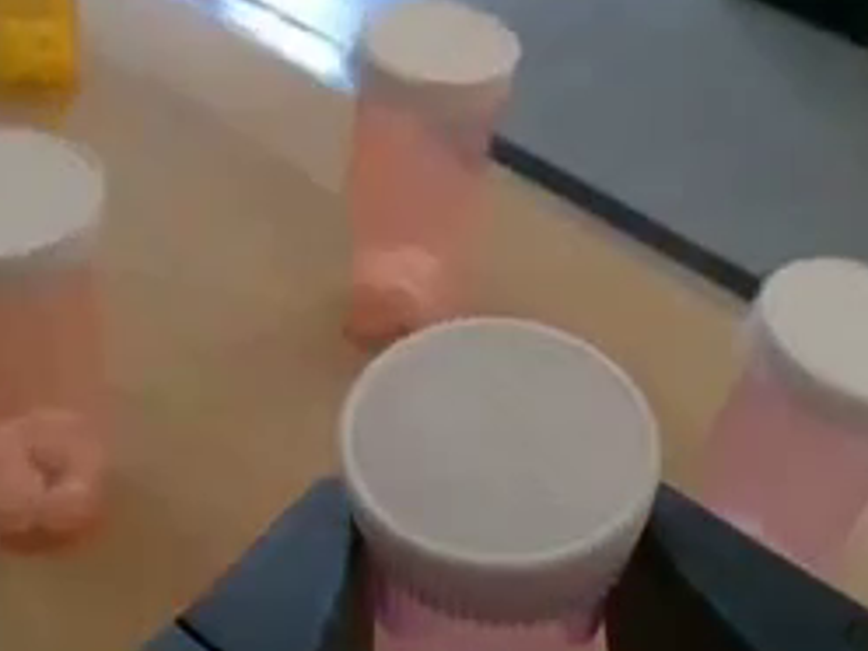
Prompt: From the camera, which is not to the right of the other, the light pink bottle at (x=862, y=358) or the white cap at (x=495, y=428)?
Response: the white cap

Prompt: Which way, left or right in the image, would the white cap at (x=495, y=428) be shoved if the light pink bottle at (x=862, y=358) were pushed straight into it?
Response: left

